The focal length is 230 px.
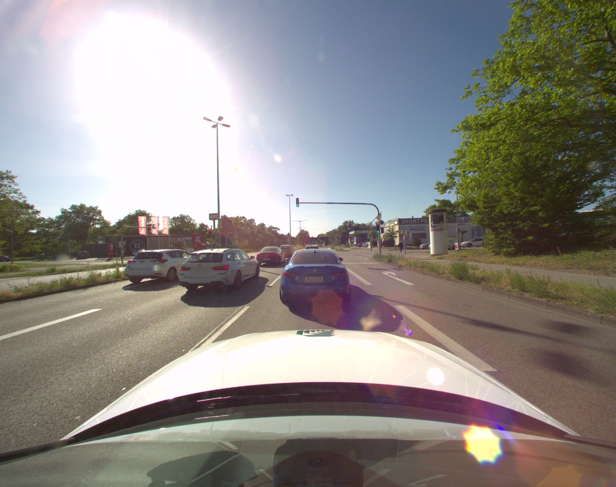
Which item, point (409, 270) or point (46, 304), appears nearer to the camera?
point (46, 304)

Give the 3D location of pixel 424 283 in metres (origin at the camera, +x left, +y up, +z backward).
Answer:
(-4.39, -1.58, -9.06)

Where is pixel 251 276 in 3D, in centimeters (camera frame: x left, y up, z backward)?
(264, -145, -992)

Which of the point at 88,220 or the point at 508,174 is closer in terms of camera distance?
the point at 508,174

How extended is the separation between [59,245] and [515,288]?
114 meters

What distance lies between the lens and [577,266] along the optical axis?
884 cm

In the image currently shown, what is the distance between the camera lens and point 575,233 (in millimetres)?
10943

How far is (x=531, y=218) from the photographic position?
451 inches

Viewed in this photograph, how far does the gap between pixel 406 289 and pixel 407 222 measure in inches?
1913

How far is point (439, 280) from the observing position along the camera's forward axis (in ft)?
31.6

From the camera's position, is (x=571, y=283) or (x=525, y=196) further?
(x=525, y=196)

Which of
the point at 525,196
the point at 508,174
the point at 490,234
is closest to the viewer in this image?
the point at 525,196

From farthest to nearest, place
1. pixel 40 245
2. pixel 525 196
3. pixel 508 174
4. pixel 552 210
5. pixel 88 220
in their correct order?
pixel 40 245 > pixel 88 220 > pixel 508 174 > pixel 525 196 > pixel 552 210

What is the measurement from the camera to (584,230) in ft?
36.1

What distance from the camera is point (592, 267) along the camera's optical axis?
27.5ft

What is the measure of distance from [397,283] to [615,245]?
29.4 ft

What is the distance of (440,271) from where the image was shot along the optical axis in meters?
10.6

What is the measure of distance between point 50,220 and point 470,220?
116 meters

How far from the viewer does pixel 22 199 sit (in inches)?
807

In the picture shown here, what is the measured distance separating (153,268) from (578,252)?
722 inches

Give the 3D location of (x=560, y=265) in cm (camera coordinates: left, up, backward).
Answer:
(-1006, -95, -935)

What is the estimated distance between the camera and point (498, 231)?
42.8 feet

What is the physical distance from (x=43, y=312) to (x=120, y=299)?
59.1 inches
